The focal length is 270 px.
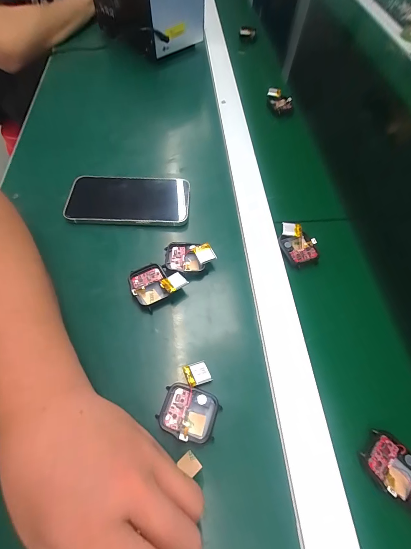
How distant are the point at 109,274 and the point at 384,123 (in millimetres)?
1249

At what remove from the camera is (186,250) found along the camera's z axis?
0.964ft

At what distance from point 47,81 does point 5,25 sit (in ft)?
0.33

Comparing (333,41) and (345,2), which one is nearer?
(345,2)

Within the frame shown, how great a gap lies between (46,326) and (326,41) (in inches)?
66.48

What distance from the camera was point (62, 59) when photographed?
530 mm

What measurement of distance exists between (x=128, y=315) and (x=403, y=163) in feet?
4.10

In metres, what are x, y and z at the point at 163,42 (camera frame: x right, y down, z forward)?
(-0.071, -0.398, 0.460)

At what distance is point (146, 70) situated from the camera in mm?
515

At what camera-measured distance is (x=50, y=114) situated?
68.4 centimetres

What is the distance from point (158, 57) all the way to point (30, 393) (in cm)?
56.8

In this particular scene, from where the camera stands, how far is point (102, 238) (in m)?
0.31

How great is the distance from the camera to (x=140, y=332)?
0.831 ft

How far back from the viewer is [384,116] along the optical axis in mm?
1033

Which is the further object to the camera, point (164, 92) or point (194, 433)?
point (164, 92)

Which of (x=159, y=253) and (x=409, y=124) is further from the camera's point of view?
(x=409, y=124)

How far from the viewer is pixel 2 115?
0.89 meters

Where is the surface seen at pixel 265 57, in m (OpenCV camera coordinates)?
(0.153, -0.548, 0.678)

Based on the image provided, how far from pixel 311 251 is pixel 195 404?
205 millimetres

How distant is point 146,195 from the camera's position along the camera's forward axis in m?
0.33

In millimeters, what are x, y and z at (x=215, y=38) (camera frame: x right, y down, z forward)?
(19, -461, 524)

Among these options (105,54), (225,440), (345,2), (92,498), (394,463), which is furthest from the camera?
(345,2)

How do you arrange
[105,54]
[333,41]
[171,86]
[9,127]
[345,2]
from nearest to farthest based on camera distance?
[105,54] → [171,86] → [9,127] → [345,2] → [333,41]
